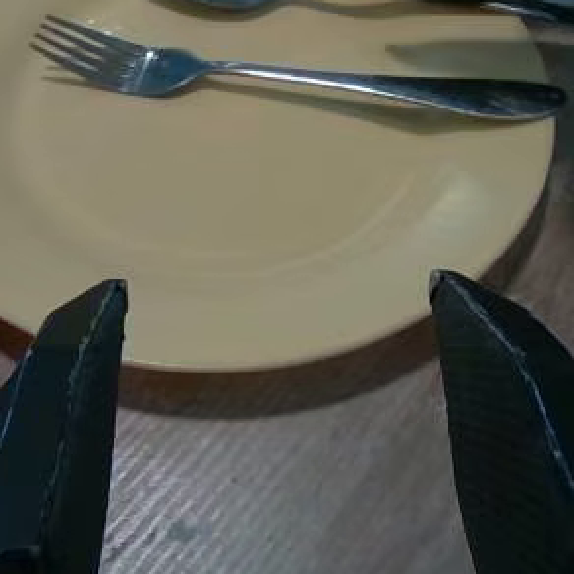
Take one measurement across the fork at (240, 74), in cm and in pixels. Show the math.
True size ≈ 18.1 cm
Edge pixels: (32, 46), (542, 117)
Size in pixels = √((542 − 32)² + (117 − 46)²) = 515 px
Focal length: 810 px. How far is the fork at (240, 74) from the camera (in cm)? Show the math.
Depth = focal length × true size / size in pixels = 810 × 18.1 / 515 = 28.5 cm
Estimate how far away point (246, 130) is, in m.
0.280
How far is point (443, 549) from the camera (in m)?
0.206
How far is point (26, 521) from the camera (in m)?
0.067
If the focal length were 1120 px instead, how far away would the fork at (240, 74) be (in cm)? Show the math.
Depth = focal length × true size / size in pixels = 1120 × 18.1 / 515 = 39.4 cm
